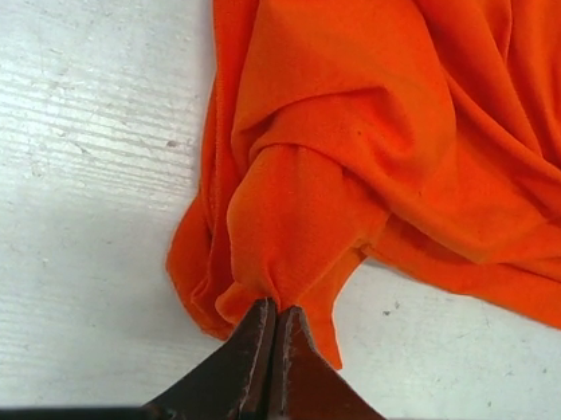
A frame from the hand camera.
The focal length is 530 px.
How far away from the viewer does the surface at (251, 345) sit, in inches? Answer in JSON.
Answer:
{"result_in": 4.2}
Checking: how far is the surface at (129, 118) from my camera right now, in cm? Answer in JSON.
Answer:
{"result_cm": 21.2}
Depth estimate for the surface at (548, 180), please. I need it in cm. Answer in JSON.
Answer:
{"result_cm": 24.1}
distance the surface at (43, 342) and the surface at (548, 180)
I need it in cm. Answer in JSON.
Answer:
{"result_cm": 22.8}
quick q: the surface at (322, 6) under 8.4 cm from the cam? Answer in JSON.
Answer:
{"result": false}
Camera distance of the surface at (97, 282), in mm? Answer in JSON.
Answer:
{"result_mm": 208}
